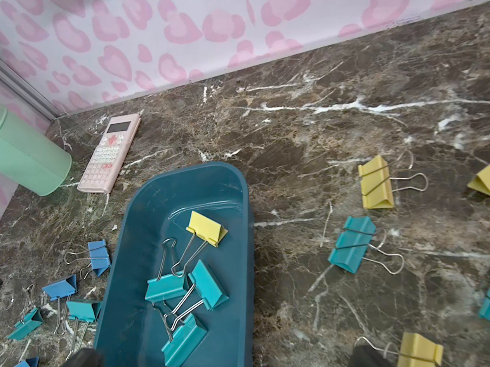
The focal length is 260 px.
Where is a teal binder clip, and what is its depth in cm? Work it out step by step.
Position in the image: (189, 335)
Edges: (165, 364), (198, 322)
Size in the image = sqrt((198 - 165)**2 + (364 - 322)**2) = 53 px
True size ~ 5.5 cm
Depth = focal length * true size / size in the image = 260 * 5.5 / 53 = 27.0 cm
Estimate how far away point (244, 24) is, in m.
0.441
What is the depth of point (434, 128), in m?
0.286
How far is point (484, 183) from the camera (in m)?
0.233
